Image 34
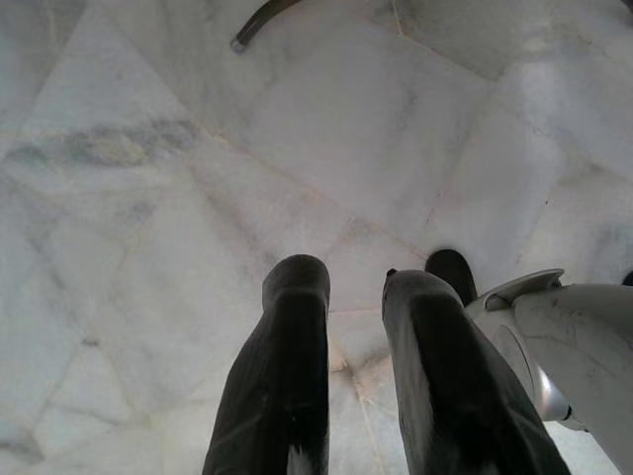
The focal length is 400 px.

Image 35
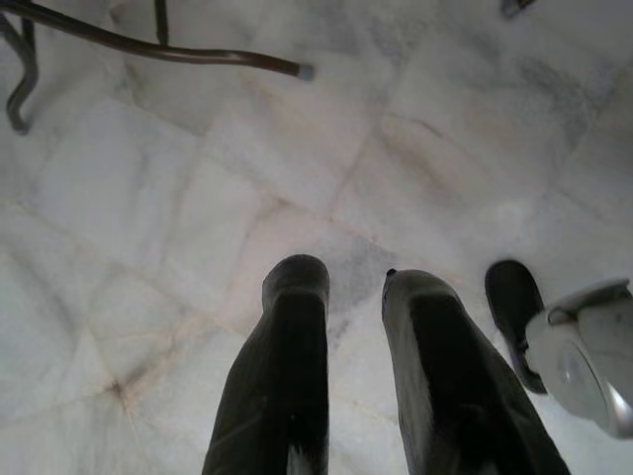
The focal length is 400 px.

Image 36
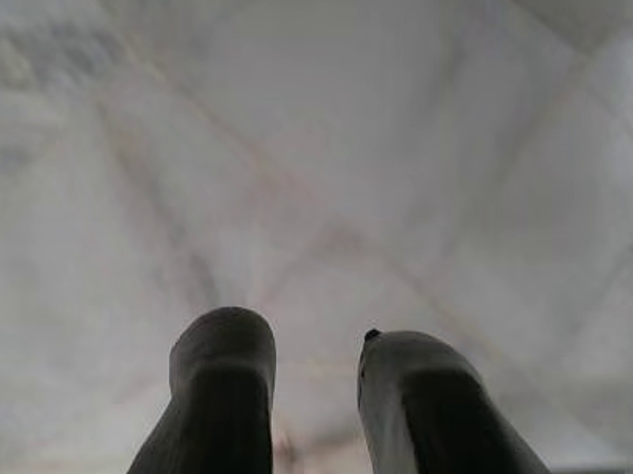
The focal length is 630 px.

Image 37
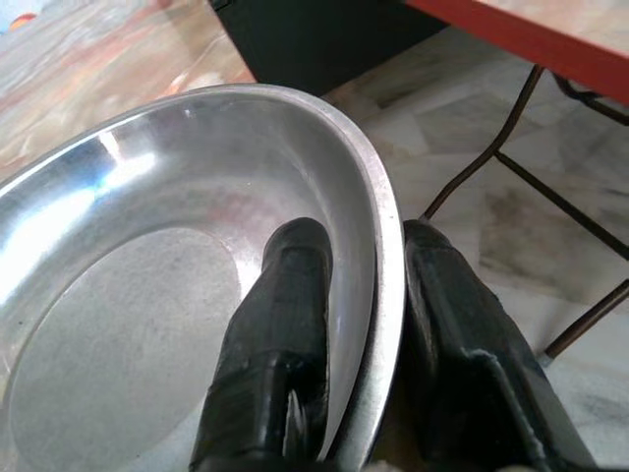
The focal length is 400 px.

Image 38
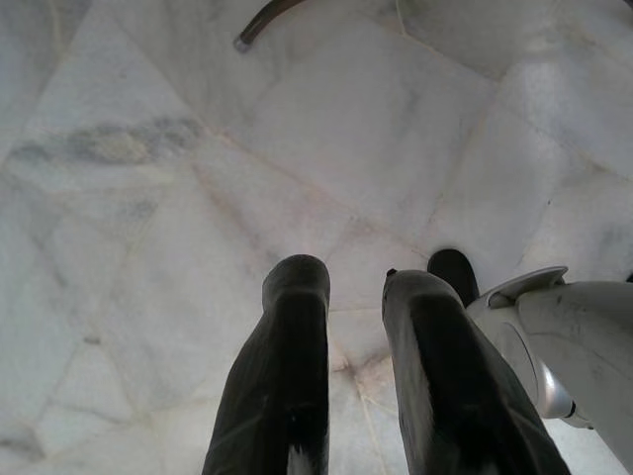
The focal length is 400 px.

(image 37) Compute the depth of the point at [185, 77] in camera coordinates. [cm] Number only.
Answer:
29.7
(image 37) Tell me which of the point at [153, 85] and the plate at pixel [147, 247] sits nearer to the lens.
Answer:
plate at pixel [147, 247]
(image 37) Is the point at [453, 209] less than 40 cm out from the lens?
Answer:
no
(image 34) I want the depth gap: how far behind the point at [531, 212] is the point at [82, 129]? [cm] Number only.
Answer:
11.3
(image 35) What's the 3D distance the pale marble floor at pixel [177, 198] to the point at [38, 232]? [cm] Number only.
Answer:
34.2
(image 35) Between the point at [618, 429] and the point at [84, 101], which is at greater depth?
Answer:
point at [84, 101]
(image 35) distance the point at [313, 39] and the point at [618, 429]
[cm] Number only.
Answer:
63.7
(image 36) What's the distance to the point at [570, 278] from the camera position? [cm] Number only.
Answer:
62.8
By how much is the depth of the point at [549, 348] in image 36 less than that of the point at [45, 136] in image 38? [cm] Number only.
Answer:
9.9
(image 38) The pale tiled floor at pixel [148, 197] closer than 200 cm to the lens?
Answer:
yes
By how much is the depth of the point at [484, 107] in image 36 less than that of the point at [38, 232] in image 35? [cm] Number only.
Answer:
16.7
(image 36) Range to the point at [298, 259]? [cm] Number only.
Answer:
64.1
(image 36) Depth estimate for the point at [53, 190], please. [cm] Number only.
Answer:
66.2
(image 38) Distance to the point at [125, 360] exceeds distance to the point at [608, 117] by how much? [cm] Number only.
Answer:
10.1
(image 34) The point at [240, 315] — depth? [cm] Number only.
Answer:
65.6
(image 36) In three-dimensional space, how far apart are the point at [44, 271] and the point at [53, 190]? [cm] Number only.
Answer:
9.0
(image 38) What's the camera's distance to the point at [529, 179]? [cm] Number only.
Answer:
59.6
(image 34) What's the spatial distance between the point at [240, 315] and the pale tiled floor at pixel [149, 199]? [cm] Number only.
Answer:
25.4
